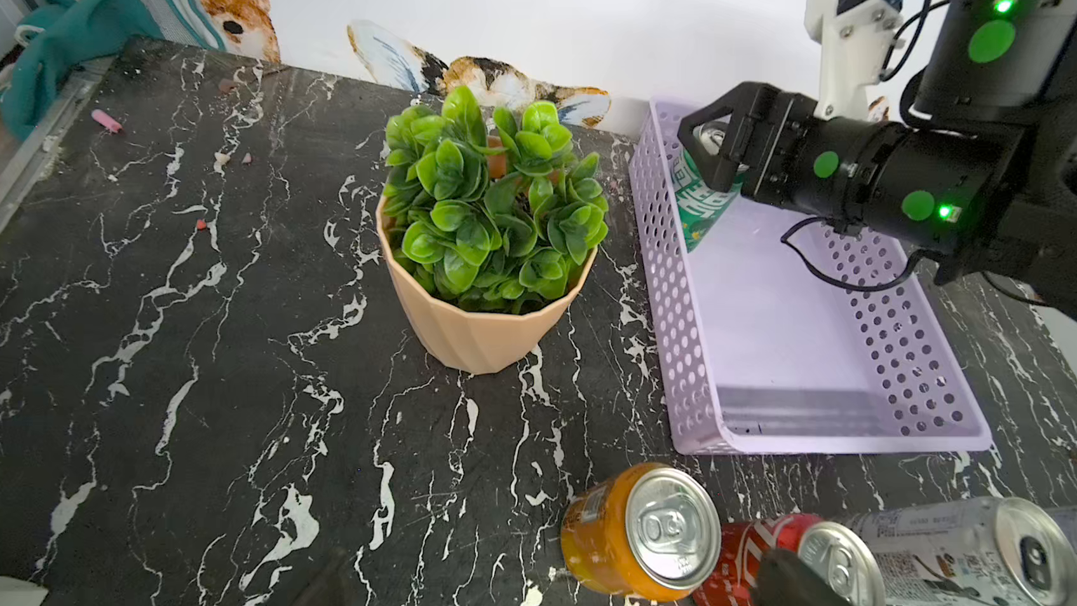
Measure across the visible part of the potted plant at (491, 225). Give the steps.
Real span ≈ 16.8 cm
Edges: (475, 373), (504, 109)
Span in pixels = √((504 - 475)² + (373 - 109)²) = 266 px
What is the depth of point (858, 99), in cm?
28.3
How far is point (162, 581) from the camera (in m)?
0.249
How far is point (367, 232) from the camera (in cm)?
38.3
